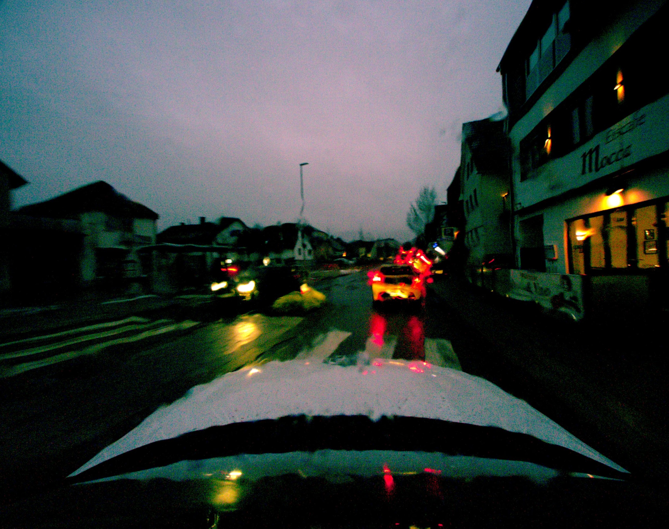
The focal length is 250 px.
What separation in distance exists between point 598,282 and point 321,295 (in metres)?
6.47

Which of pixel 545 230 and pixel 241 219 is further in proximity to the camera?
pixel 241 219

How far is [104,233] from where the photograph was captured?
2046 centimetres

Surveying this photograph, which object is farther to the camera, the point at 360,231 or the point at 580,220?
the point at 360,231

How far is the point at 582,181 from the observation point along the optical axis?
738cm

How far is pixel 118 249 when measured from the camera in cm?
2144

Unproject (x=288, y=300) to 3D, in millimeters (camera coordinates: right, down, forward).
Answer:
(-1574, 1134, 7786)

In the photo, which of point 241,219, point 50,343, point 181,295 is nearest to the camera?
point 50,343

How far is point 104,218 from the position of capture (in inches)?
805

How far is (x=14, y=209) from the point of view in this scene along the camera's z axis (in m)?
15.8

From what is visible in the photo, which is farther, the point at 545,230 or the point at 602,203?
the point at 545,230

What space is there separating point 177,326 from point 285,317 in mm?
2685

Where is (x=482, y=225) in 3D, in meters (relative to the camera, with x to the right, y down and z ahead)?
(9.63, -2.50, 16.89)

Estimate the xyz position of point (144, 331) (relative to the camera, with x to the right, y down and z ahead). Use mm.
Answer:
(-4626, 1588, 5939)

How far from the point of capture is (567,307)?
486 centimetres

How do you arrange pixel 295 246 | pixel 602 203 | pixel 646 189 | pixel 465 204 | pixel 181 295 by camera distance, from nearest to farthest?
1. pixel 646 189
2. pixel 602 203
3. pixel 181 295
4. pixel 465 204
5. pixel 295 246

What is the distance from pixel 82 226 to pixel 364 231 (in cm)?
3323

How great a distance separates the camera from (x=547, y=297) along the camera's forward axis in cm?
553

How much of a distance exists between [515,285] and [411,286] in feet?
9.36

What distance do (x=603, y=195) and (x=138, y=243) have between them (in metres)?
29.8

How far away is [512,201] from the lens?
11.6 metres

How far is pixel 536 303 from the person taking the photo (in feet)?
19.6

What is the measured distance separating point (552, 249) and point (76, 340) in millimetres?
13780
